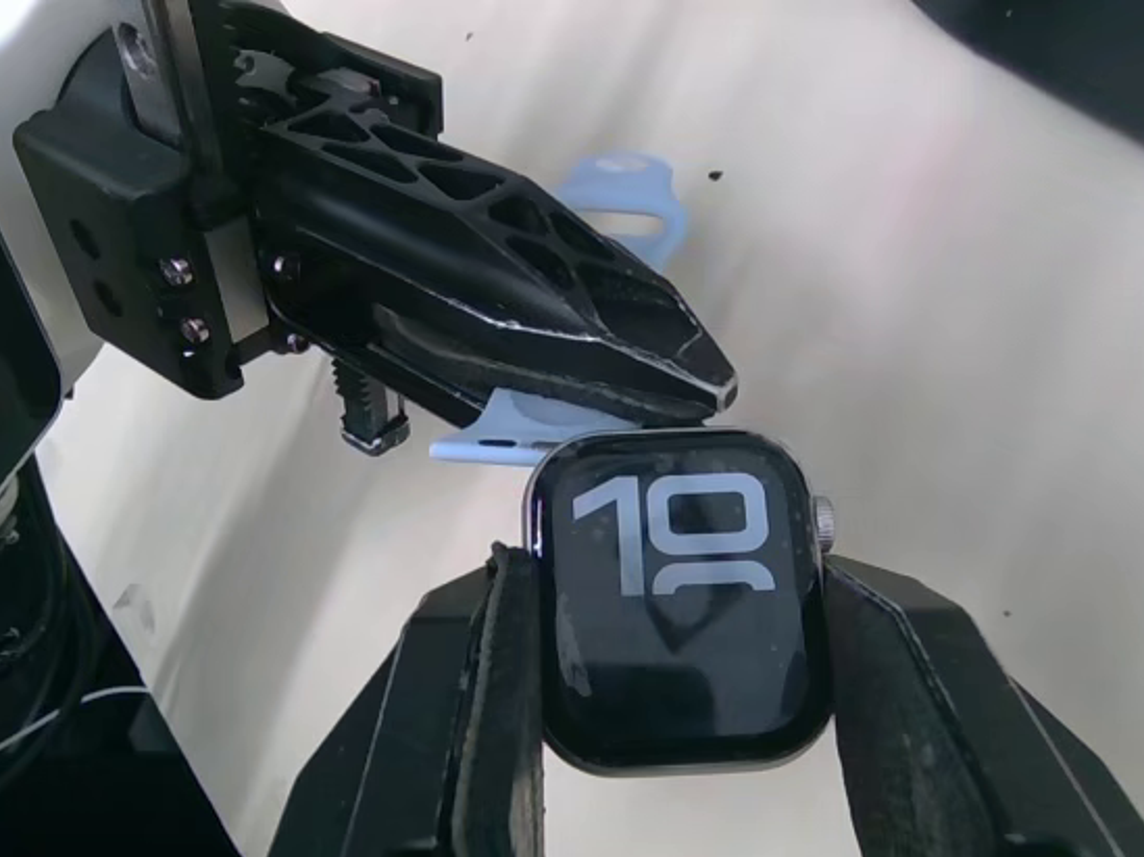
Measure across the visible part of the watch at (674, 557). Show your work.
Real size ~ 3.9 cm
Opposite edges: (664, 430), (692, 769)
Size in the image = sqrt((692 - 664)**2 + (769 - 430)**2) = 340 px
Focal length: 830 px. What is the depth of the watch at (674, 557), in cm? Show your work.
Depth = focal length * real size / size in the image = 830 * 3.9 / 340 = 9.5 cm
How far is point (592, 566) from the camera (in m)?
0.094
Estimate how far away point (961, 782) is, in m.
0.060
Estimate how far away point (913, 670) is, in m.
0.070
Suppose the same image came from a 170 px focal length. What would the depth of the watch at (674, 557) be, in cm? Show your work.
Depth = focal length * real size / size in the image = 170 * 3.9 / 340 = 1.9 cm
